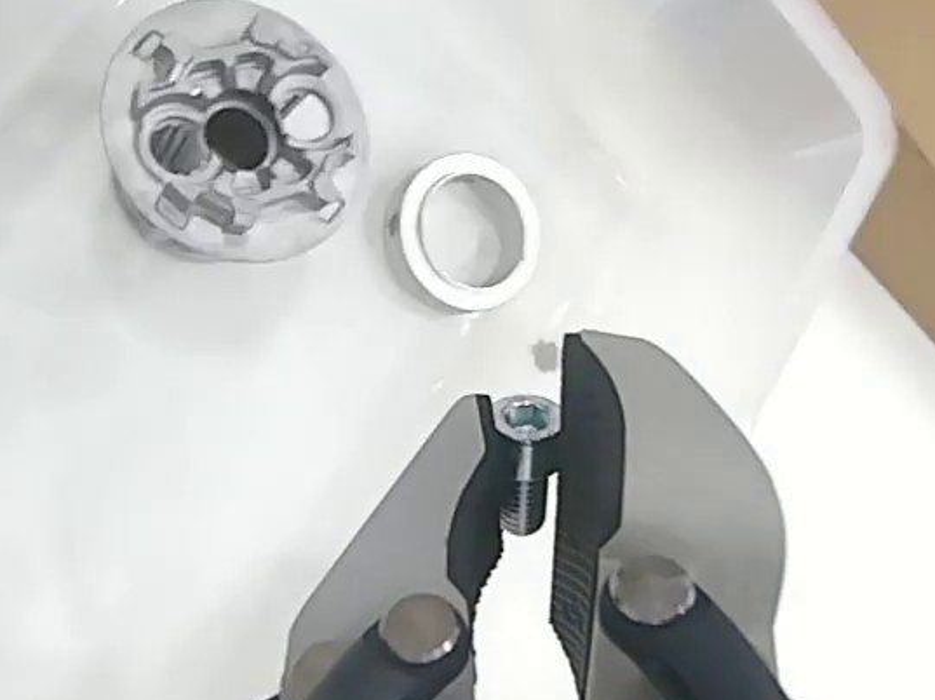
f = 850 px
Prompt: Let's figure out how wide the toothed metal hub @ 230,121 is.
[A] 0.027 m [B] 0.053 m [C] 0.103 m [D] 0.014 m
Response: [B]

